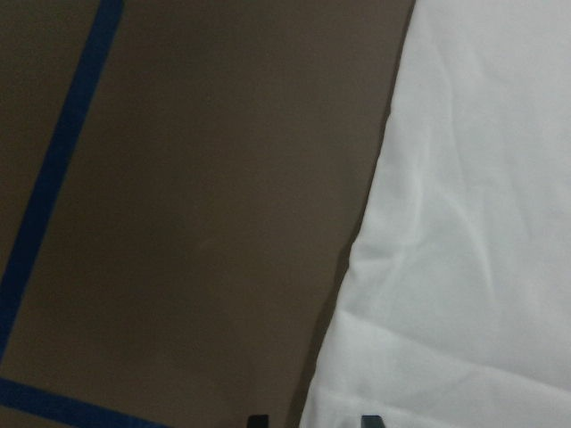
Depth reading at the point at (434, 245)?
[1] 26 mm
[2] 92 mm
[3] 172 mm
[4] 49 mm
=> [3]
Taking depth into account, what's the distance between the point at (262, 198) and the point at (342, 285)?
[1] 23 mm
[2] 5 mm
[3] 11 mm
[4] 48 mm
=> [4]
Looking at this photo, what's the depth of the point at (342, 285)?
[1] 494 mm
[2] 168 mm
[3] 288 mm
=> [2]
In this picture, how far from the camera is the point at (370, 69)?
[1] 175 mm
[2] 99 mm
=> [1]
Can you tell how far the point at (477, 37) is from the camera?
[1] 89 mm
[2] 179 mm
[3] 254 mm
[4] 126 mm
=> [2]
